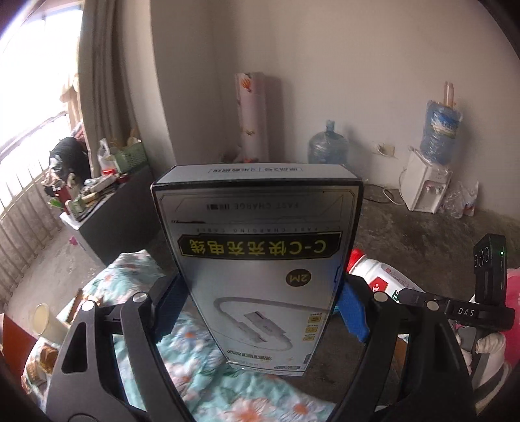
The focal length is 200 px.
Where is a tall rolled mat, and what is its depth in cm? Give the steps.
Pixel: (253, 117)
Opposite edges: (238, 119), (267, 116)
Span in pixels = √((267 − 238)² + (119 − 116)²) = 29 px
True span ≈ 18.8 cm
Depth = focal length × true span / span in pixels = 200 × 18.8 / 29 = 129.7 cm
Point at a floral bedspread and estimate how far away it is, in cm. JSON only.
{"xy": [208, 364], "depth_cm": 20.3}
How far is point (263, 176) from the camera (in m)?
0.072
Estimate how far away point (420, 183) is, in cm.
101.2
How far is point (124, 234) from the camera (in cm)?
88.7
